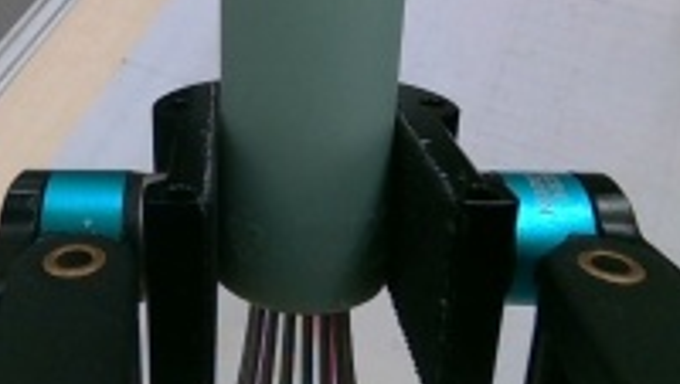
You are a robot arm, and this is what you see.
<question>Report the depth value at pixel (83, 130). Use mm.</question>
<answer>513</answer>
<question>Give me the depth of pixel (39, 154). Use mm.</question>
<answer>506</answer>
<question>Pixel (42, 334) is it farther from camera than pixel (66, 144)?</question>
<answer>No</answer>
